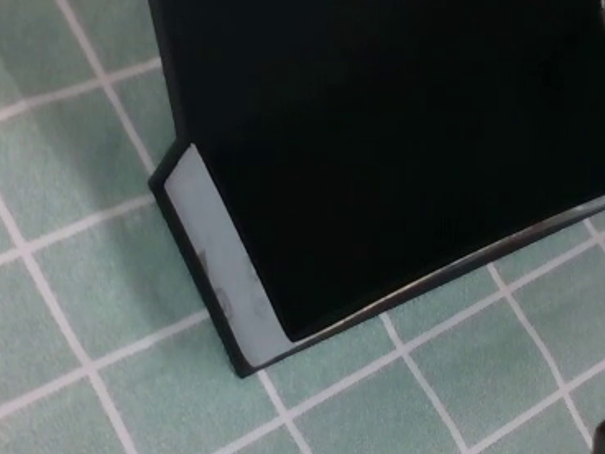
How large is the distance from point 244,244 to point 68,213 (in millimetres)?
58

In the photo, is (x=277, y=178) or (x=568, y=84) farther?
(x=568, y=84)

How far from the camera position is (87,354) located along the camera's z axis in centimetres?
28.5

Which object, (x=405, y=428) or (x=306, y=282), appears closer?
(x=306, y=282)

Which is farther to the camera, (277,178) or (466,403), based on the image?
(466,403)

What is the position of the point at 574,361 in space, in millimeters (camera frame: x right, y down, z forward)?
(96, 47, 349)

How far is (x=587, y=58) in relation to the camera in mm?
347

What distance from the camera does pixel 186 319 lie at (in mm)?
299

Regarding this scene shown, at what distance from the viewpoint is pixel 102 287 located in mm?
293

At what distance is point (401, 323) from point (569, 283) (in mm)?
71

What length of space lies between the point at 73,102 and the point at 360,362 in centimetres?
12.2

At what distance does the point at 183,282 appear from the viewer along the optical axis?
303mm

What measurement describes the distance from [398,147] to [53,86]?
0.11m

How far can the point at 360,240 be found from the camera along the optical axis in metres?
0.29

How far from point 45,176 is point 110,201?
0.02 meters

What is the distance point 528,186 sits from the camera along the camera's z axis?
1.054ft

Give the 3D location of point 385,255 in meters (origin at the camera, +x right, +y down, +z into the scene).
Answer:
(0.025, 0.009, 0.293)

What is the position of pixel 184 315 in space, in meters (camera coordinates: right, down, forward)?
(-0.036, 0.027, 0.300)

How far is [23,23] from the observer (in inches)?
12.24

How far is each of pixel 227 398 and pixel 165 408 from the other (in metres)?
0.02

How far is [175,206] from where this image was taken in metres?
0.30
